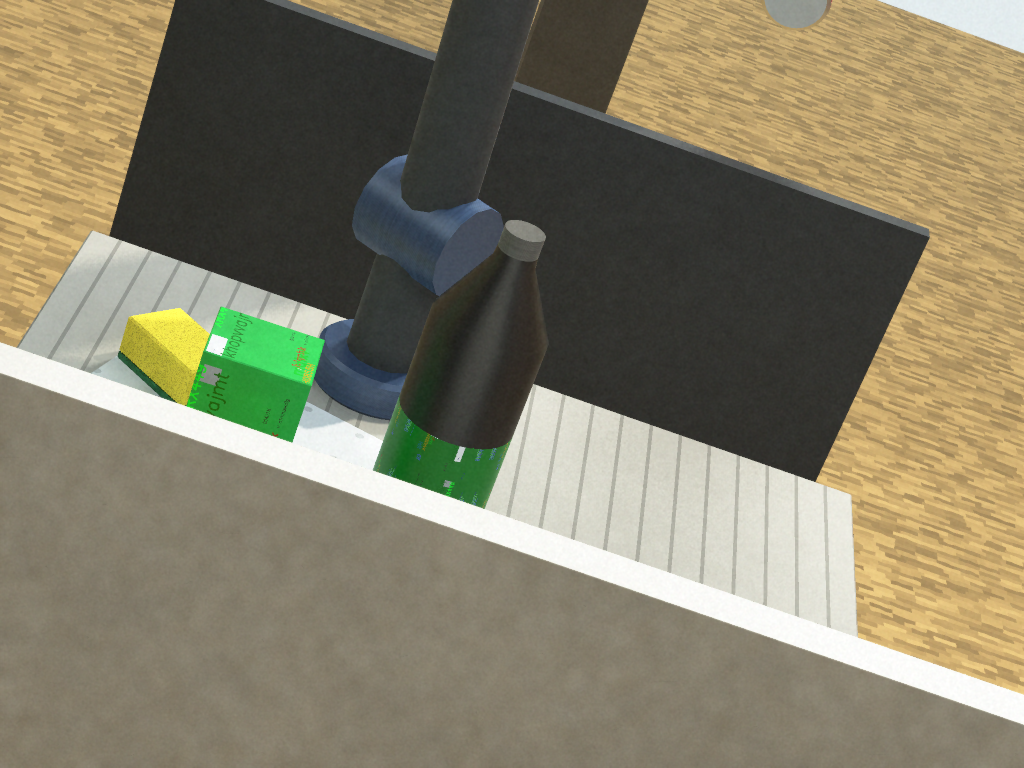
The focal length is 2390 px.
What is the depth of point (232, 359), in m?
1.628
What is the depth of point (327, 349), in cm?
201.5
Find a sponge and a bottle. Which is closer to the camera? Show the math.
Sponge: pixel (164, 351), depth ≈ 191.7 cm
Bottle: pixel (471, 375), depth ≈ 167.8 cm
Comparison: 167.8 < 191.7
Closer: bottle
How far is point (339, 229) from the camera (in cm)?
233.3
